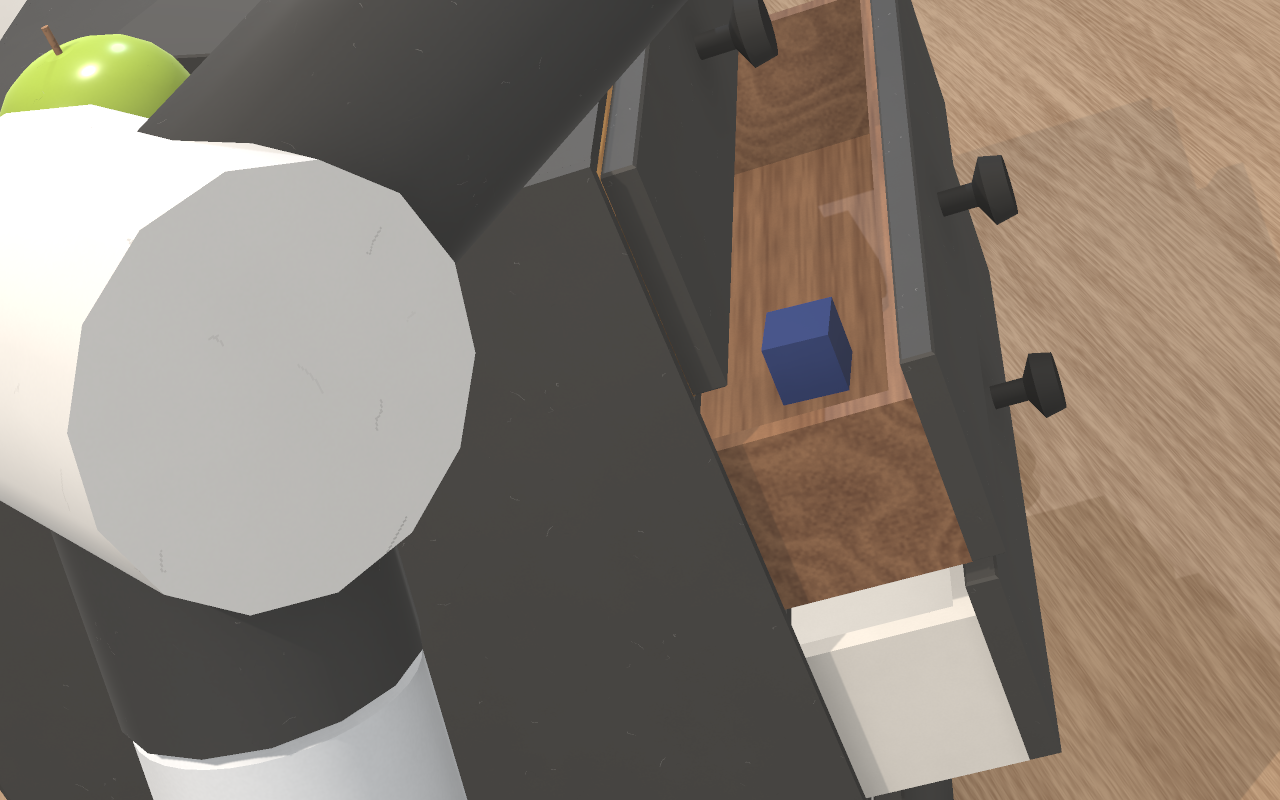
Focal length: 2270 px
**Tell me the distance from the viewpoint to point (666,557).**
77.6 centimetres.

**What's the distance from my viewpoint to the block at pixel (807,351)?**
88.3 centimetres.

**For this image, determine the depth of point (811,145).**
106.6 centimetres.

**What distance separates point (1001,285) from the camera?**
129.2 centimetres.

**I'd like the distance from the camera to point (981,301).**
102.1 centimetres.

